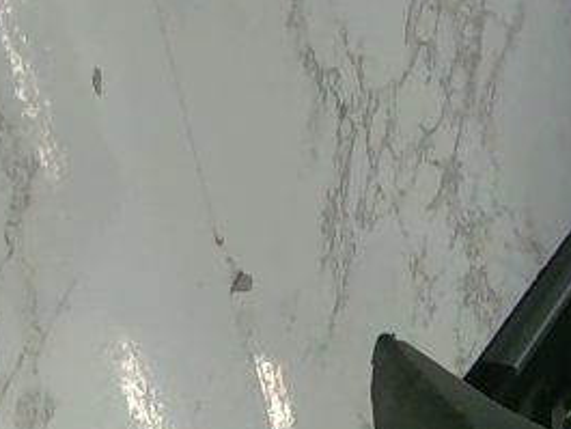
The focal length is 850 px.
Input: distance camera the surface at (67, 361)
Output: 21.8 centimeters.
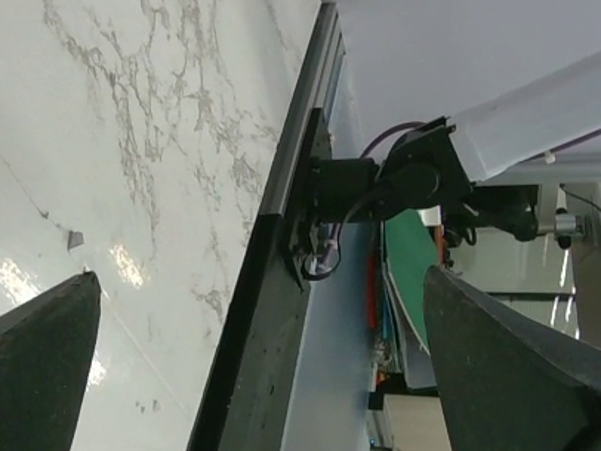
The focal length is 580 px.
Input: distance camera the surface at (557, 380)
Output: 8.3 centimeters.
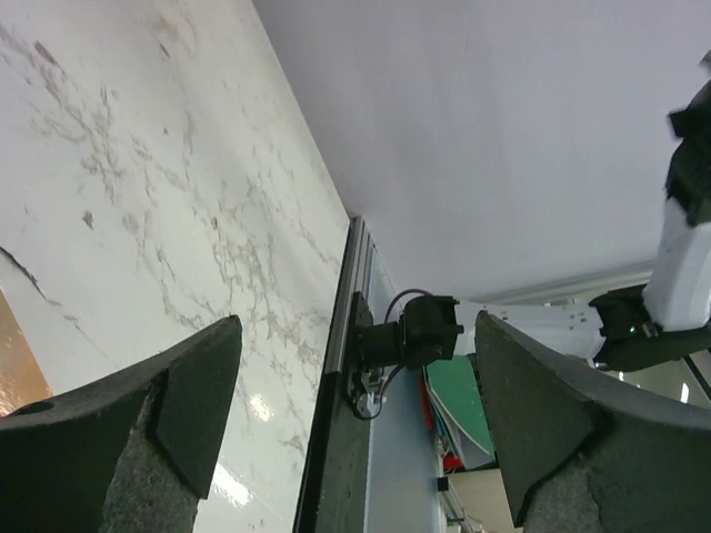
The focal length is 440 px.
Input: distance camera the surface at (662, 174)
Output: 76.0 centimeters.
